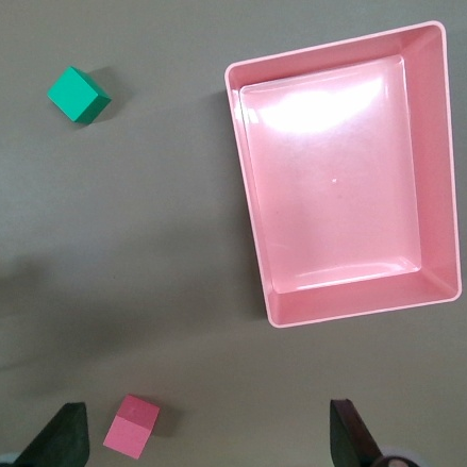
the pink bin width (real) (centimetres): 25.8
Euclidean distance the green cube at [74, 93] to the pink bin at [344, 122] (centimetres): 35.3
